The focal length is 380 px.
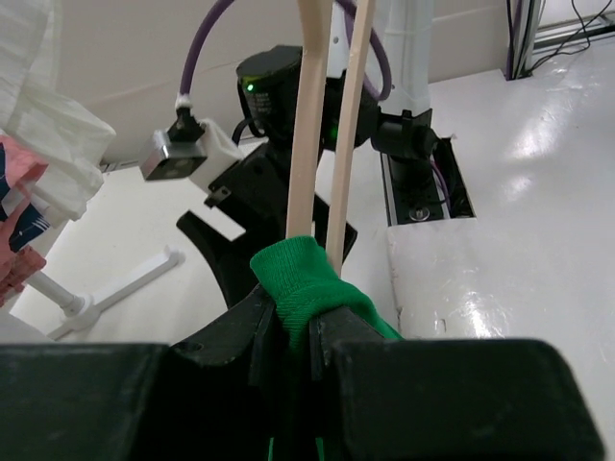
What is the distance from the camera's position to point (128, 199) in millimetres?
829

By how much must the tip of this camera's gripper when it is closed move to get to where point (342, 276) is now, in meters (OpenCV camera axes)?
(0.053, 0.043, 0.403)

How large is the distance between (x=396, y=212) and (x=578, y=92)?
0.424m

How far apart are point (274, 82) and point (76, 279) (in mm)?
608

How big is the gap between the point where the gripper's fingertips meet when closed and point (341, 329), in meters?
0.066

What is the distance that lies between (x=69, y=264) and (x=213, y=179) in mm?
584

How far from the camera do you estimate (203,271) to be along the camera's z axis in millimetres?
629

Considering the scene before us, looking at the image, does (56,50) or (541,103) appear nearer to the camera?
(56,50)

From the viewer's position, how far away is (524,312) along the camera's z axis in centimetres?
44.7

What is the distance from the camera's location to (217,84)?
83.6 centimetres

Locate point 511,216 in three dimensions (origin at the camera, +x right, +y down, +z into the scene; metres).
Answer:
(0.292, -0.028, 0.541)

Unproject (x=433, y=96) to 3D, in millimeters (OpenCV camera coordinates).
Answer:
(259, -293, 785)

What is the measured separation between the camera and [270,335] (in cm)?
8.6

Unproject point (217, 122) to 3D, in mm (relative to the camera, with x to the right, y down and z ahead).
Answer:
(-224, -274, 906)

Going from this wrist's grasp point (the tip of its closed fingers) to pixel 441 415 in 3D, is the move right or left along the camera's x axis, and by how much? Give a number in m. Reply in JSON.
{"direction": "right", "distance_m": 0.016}

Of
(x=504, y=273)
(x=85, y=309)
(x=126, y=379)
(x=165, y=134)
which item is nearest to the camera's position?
(x=126, y=379)

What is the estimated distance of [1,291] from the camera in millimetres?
372

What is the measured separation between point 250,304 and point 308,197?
1.61 inches

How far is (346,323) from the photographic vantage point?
8.9 cm

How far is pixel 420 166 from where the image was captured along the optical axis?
58.9cm

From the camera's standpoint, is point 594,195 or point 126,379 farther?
point 594,195

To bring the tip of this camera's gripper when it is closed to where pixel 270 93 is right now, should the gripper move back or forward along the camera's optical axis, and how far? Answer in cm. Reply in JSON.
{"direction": "forward", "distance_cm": 15.0}

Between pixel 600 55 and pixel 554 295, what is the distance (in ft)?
1.909

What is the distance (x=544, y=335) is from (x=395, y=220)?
0.840ft

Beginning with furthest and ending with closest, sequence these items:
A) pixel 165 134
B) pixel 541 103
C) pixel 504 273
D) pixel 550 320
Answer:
pixel 541 103 > pixel 504 273 > pixel 550 320 > pixel 165 134

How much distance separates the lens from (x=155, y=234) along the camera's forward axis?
2.380ft
